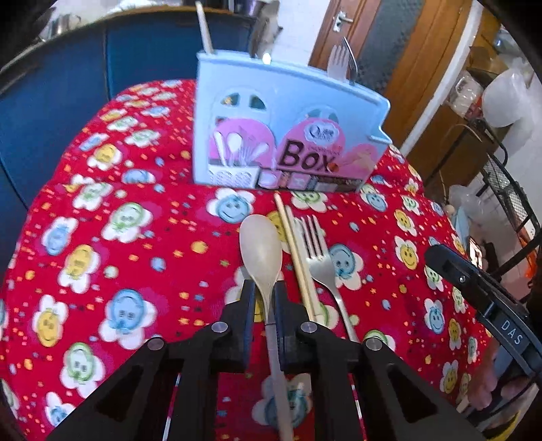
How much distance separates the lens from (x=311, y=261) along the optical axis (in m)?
0.151

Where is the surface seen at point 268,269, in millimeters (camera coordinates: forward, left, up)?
(128, -1, -23)

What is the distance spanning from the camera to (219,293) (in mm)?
126

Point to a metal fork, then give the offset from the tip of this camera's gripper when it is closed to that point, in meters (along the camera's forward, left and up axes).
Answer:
(318, 258), offset (0.024, -0.040, 0.015)

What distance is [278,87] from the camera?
0.116 meters

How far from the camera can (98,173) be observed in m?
0.162

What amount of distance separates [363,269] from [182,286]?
0.138 m

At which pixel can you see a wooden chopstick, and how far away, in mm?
(295, 258), 146 mm

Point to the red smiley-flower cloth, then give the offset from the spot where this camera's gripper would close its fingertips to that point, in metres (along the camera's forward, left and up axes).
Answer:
[102,237], offset (-0.007, 0.125, 0.031)

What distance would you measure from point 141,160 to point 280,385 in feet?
0.771

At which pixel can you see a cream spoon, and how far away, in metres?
[261, 244], 0.135 metres

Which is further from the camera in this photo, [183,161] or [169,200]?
[183,161]

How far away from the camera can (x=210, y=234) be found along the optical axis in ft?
0.481

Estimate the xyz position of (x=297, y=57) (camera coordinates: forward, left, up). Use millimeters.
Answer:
(1075, -219, 1228)

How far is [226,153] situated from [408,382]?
0.175 metres

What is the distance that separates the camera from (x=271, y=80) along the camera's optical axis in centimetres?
11.2

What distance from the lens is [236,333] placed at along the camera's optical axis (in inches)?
3.06

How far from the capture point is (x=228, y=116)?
13.1cm

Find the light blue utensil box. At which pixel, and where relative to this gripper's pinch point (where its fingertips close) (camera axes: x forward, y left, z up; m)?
(285, 121), offset (0.009, -0.014, 0.116)

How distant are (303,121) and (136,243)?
0.498 ft

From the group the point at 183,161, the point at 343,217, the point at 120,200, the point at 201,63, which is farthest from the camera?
the point at 183,161

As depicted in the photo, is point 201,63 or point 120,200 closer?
point 201,63
